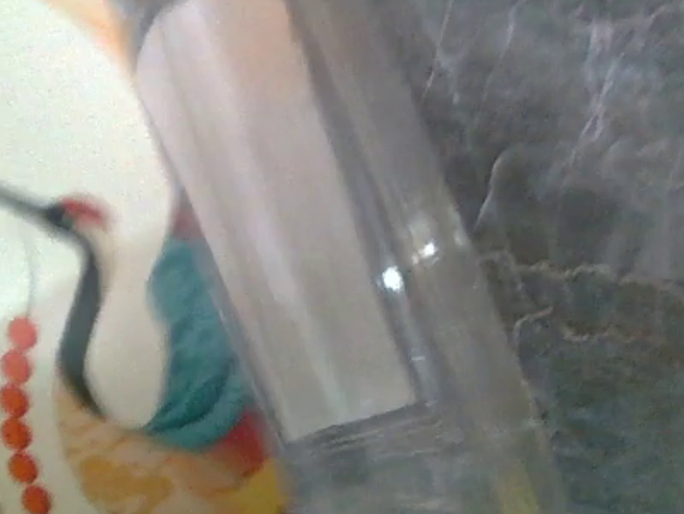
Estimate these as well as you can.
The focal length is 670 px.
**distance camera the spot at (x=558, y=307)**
approximately 11 centimetres

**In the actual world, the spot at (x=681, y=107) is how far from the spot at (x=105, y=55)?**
approximately 9 centimetres

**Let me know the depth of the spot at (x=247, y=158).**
approximately 11 centimetres

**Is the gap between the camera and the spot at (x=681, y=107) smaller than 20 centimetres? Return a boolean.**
true

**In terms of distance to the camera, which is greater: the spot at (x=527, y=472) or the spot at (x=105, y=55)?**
the spot at (x=527, y=472)

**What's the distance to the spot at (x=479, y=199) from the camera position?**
approximately 11 centimetres

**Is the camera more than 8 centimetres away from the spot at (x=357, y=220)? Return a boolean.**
true

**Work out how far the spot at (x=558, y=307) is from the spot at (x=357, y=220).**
approximately 4 centimetres

